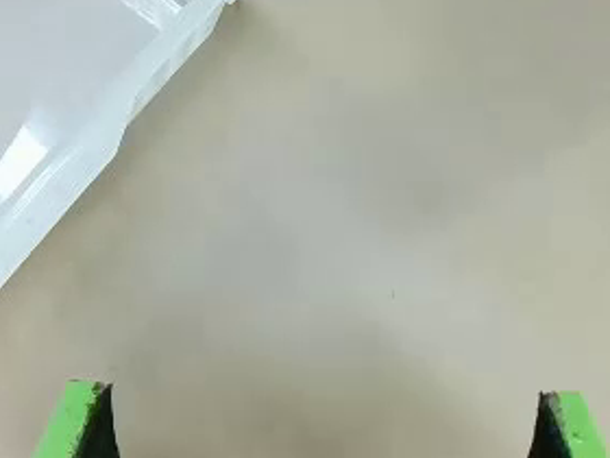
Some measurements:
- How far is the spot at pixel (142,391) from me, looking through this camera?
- 250 millimeters
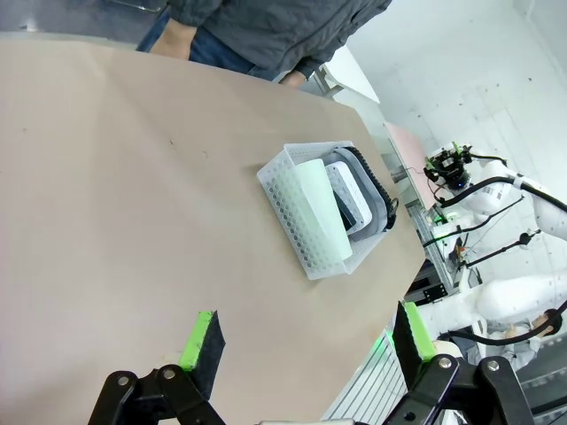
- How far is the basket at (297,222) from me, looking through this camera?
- 485 millimeters
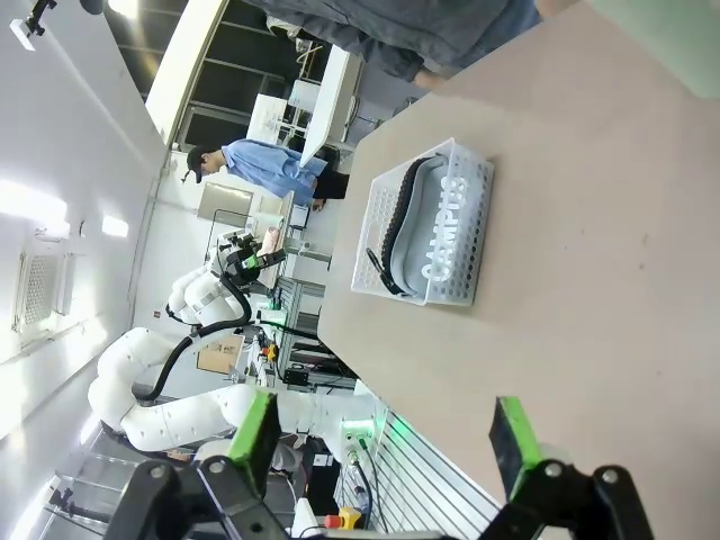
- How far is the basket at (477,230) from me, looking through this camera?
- 502 millimeters
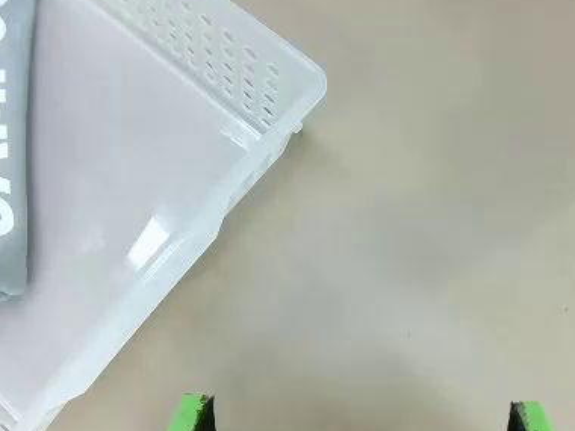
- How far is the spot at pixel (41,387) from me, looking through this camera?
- 241 millimeters
